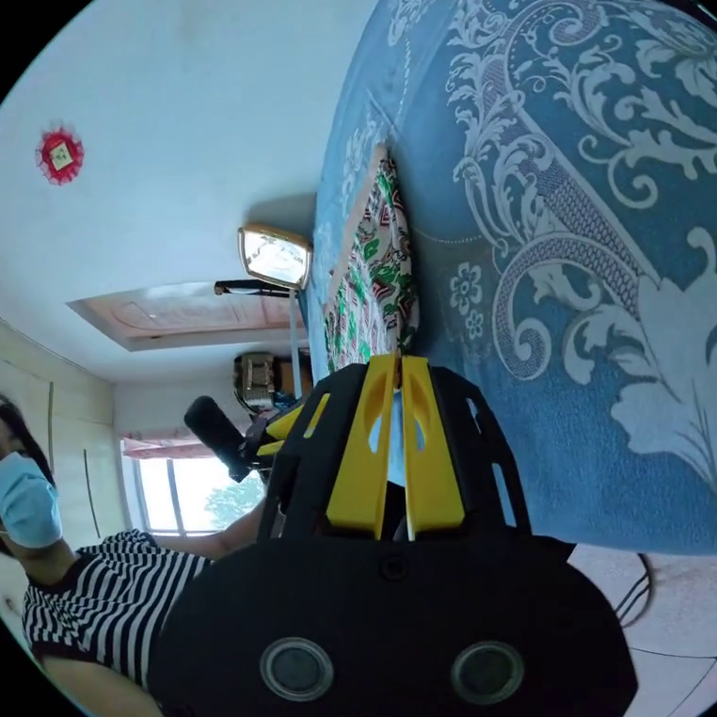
(1) Is pixel (557, 261) in front of pixel (215, 465), as seen from the camera?
Solution: yep
(2) I want to know how far pixel (471, 310) is from the camera.
Solution: 0.194m from the camera.
(3) Pixel (568, 249) closer than pixel (225, 235)?
Solution: yep
